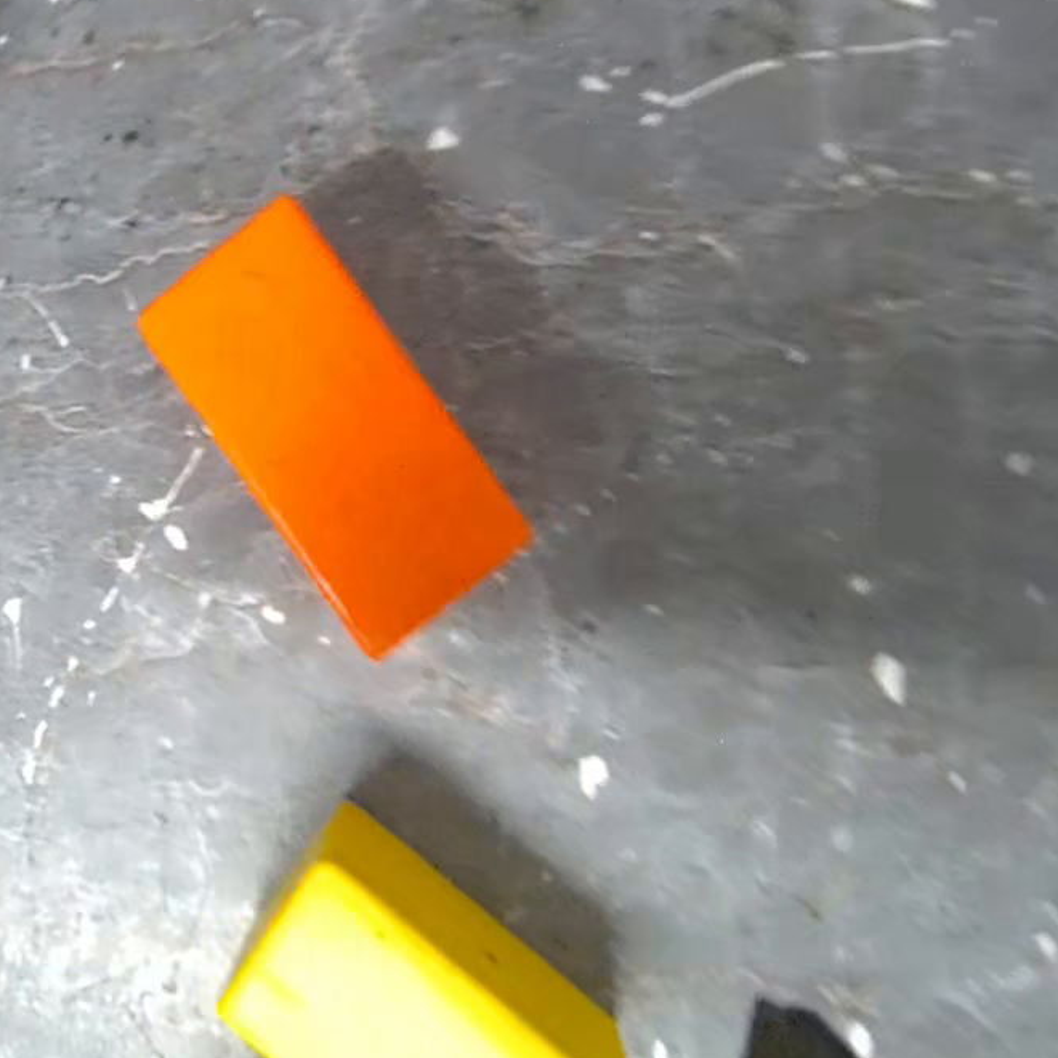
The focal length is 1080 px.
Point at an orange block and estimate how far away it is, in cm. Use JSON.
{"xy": [318, 407], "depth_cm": 15.8}
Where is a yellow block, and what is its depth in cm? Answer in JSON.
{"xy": [393, 994], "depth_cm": 15.8}
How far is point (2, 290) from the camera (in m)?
0.192
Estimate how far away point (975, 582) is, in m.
0.176
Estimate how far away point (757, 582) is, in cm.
17.9
